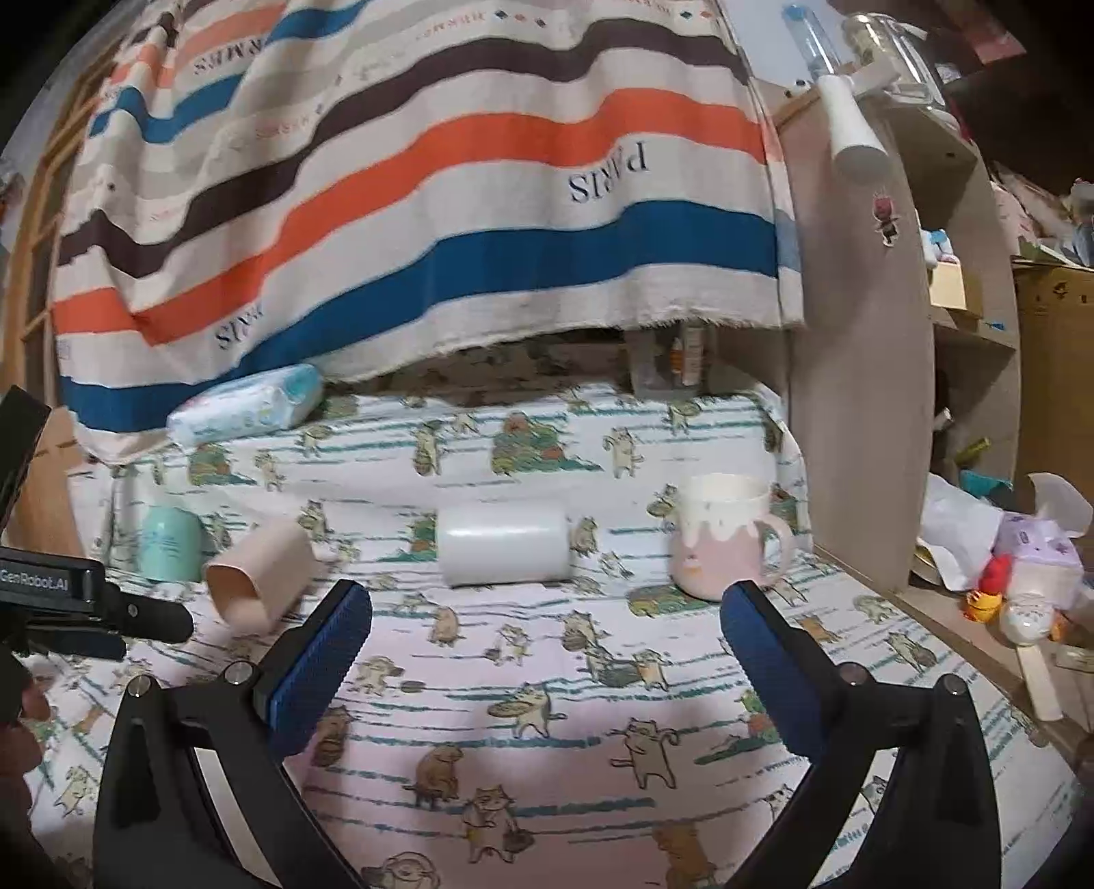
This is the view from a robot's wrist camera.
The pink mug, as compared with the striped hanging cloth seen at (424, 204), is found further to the right in the image.
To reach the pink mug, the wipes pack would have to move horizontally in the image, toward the right.
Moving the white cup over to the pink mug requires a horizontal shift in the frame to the right.
